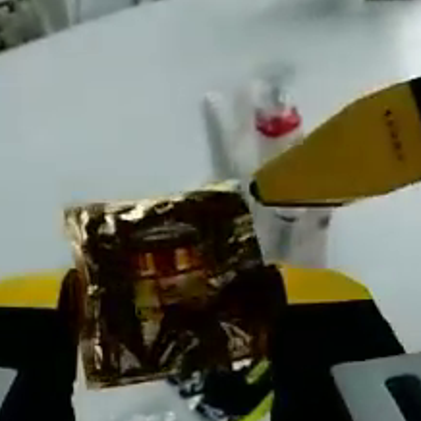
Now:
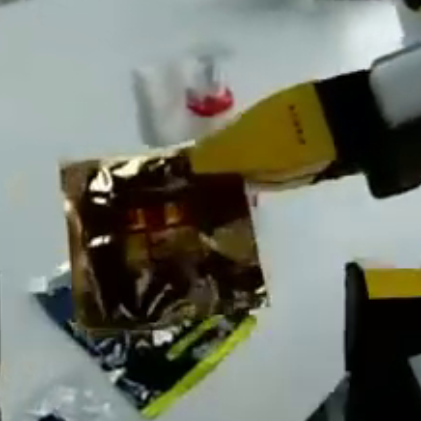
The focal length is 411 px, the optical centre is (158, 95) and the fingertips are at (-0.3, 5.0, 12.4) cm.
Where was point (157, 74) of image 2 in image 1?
[226, 98]
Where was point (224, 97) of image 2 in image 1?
[291, 116]
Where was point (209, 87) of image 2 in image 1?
[276, 107]
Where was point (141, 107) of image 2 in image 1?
[212, 133]
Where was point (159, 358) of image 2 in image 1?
[238, 381]
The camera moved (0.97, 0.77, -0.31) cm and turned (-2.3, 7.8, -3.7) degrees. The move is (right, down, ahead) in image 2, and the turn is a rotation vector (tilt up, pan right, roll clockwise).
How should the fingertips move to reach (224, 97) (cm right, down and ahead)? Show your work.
Match in image 1: (291, 116)
Lens distortion: small
With the camera's turn undone = (291, 116) rotated by (2.3, -7.8, 3.7) degrees = (230, 106)
Disparity in y = 106 - 97 = 9 px, too small to triangulate
Depth ~ 34.2 cm
Right of the camera = (x - centre x) * depth / focal length = (224 - 158) * 34.2 / 411 = 5.5 cm
Down from the camera = (y - centre y) * depth / focal length = (97 - 95) * 34.2 / 411 = 0.2 cm
Offset = (right, down, depth) - fingertips = (5.5, 0.2, 34.2) - (-0.3, 5.0, 12.4) = (5.8, -4.8, 21.8) cm
Would the fingertips close on that exact spot? no
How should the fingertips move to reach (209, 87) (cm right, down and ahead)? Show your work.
Match in image 1: (276, 107)
Lens distortion: too large to triangulate
Depth ~ 33.6 cm
Right of the camera = (x - centre x) * depth / focal length = (209 - 158) * 33.6 / 411 = 4.2 cm
Down from the camera = (y - centre y) * depth / focal length = (87 - 95) * 33.6 / 411 = -0.7 cm
Offset = (right, down, depth) - fingertips = (4.2, -0.7, 33.6) - (-0.3, 5.0, 12.4) = (4.5, -5.7, 21.2) cm
Would the fingertips close on that exact spot? no
